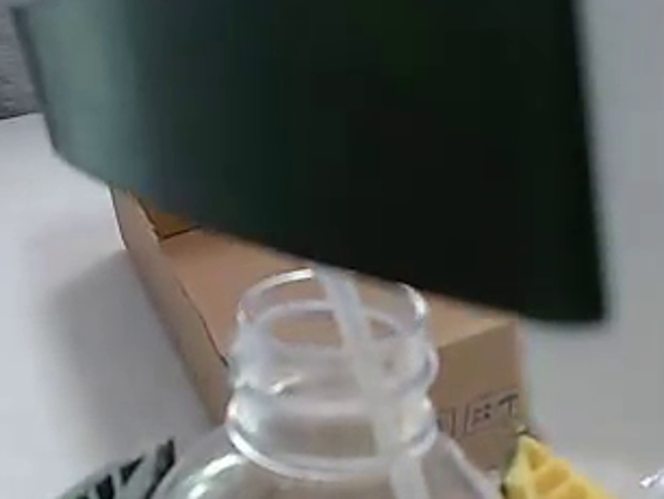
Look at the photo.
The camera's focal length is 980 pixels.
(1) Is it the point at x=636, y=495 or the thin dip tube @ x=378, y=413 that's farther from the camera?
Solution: the point at x=636, y=495
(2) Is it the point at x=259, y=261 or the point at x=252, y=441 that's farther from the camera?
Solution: the point at x=259, y=261
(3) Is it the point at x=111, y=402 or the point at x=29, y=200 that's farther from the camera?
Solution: the point at x=29, y=200
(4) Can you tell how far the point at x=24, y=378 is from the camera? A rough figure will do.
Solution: approximately 304 millimeters
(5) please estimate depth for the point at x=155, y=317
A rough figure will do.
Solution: approximately 326 millimeters
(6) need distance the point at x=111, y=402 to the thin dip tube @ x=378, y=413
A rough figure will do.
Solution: approximately 208 millimeters
